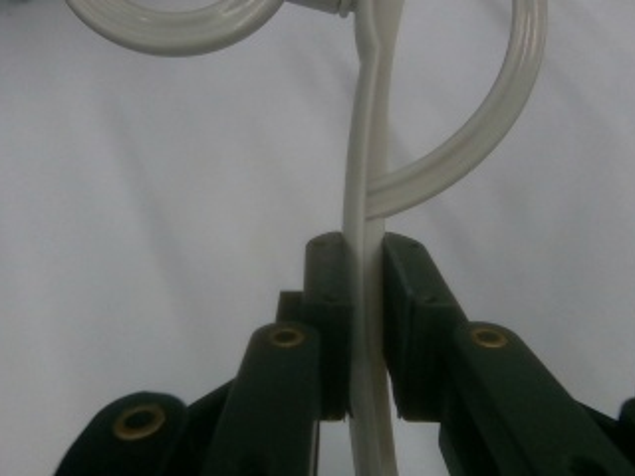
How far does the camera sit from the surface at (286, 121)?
About 8.9 inches
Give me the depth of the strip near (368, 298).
About 3.2 inches
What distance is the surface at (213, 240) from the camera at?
About 8.2 inches
